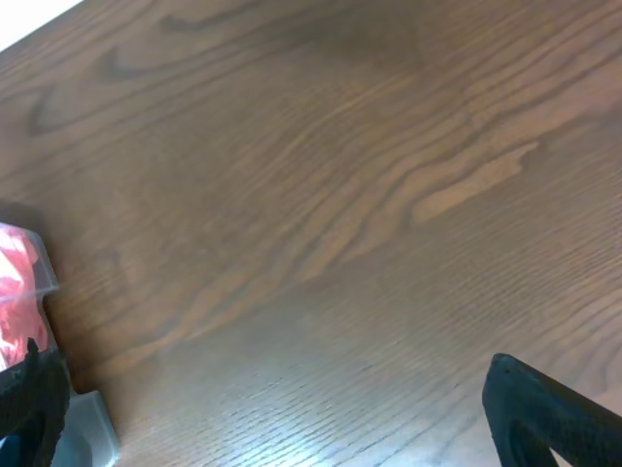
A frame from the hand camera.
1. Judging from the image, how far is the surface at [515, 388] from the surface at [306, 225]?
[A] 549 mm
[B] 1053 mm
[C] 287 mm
[C]
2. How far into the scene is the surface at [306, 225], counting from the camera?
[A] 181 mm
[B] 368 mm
[B]
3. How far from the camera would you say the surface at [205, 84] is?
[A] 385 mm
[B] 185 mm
[A]
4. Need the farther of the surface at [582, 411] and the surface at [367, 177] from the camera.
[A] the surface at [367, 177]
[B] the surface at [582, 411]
[A]
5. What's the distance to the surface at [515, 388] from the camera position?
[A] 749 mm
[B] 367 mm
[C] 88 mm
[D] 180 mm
[C]
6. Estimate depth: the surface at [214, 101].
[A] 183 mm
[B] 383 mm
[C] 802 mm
[B]
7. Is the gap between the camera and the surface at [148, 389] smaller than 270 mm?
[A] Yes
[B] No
[B]
